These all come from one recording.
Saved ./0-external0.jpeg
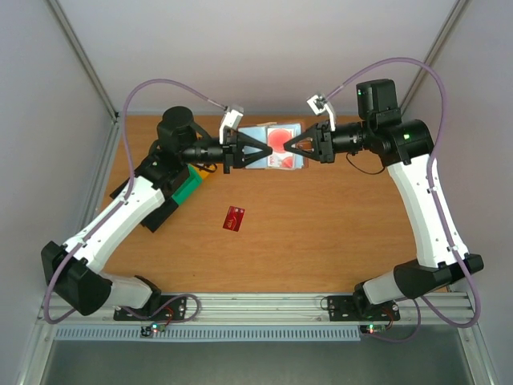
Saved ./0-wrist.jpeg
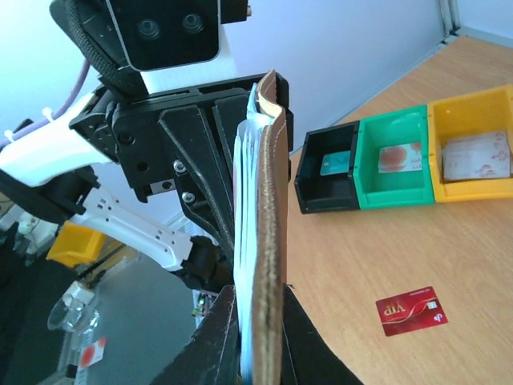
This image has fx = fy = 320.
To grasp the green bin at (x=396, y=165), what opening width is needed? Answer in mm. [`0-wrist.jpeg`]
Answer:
118 mm
